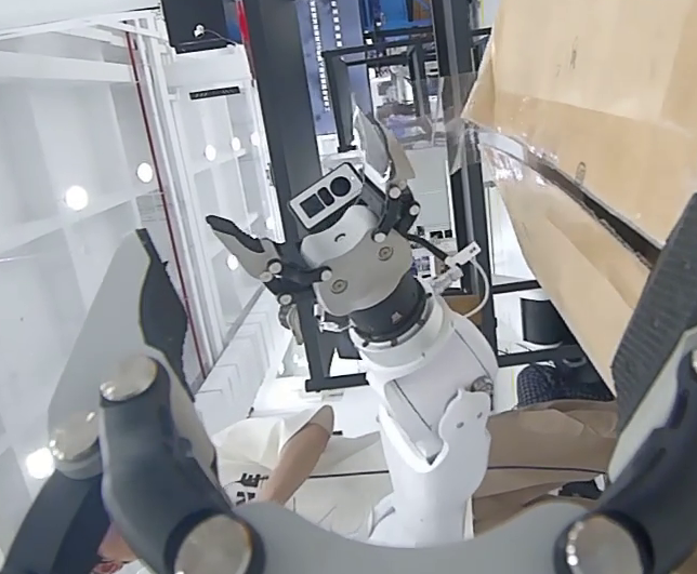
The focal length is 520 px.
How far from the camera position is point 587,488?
3.106 ft

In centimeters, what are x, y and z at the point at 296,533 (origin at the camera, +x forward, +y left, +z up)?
(7.1, 0.6, -2.9)

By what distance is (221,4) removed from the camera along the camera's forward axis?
3.42 metres

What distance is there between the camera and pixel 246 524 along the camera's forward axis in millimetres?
69

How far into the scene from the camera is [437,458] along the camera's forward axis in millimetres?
468

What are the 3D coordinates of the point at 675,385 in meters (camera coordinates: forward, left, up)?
(0.072, -0.046, -0.015)

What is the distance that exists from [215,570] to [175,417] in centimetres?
2.8

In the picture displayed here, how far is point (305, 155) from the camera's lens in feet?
3.19

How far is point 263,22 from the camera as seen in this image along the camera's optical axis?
798 millimetres

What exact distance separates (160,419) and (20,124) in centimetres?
503.3

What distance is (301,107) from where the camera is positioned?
977mm

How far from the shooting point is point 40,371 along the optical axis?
4.41 meters

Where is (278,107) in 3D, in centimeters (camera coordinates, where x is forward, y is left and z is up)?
(84.7, 11.9, 27.7)

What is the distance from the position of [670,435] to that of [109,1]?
4.20 metres

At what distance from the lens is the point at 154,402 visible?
8.6 cm
